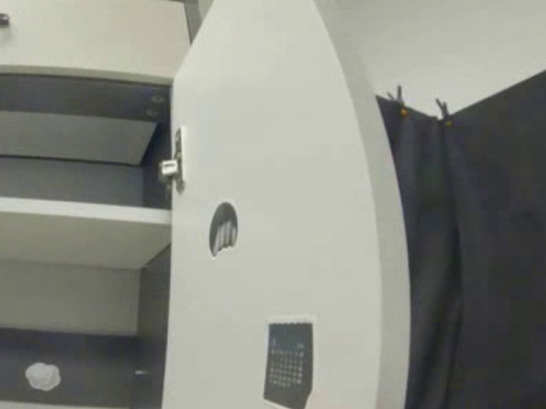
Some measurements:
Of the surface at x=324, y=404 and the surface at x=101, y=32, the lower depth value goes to the surface at x=324, y=404.
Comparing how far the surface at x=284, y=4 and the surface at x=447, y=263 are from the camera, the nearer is the surface at x=284, y=4.
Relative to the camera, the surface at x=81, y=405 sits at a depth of 54 cm.
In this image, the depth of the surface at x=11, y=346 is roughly 52 cm.
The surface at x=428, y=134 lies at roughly 121 cm from the camera.
